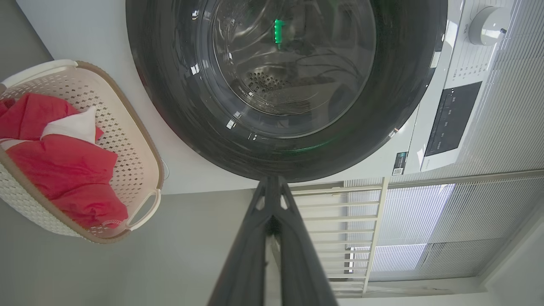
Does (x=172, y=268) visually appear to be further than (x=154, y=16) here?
Yes

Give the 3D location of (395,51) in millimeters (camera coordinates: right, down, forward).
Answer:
(190, -150, 313)

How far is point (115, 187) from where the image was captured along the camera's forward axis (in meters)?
0.44

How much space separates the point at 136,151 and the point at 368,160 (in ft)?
1.70

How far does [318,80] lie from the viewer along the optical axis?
396mm

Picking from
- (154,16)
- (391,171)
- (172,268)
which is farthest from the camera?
(172,268)

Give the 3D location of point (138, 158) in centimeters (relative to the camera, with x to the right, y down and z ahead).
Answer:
(-30.5, 2.5, 45.8)

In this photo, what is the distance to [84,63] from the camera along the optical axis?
0.32 m

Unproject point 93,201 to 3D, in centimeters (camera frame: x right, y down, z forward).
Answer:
(-28.2, 8.5, 31.1)

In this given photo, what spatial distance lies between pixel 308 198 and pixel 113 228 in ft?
4.82

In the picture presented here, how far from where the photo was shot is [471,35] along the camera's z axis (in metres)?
0.32

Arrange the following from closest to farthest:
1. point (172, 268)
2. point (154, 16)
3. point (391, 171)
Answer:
1. point (154, 16)
2. point (391, 171)
3. point (172, 268)

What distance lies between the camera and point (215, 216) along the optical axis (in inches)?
39.95

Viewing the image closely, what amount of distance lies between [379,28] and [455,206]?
2.06 m

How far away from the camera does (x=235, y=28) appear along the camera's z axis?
37.3 cm

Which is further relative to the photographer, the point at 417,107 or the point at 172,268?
the point at 172,268

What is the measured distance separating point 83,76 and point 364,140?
0.52m

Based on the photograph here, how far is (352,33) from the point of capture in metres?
0.34

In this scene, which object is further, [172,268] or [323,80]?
[172,268]

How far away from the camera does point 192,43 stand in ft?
1.14

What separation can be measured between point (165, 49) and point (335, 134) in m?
0.33

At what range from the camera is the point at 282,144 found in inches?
16.46

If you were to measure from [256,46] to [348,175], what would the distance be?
0.35m
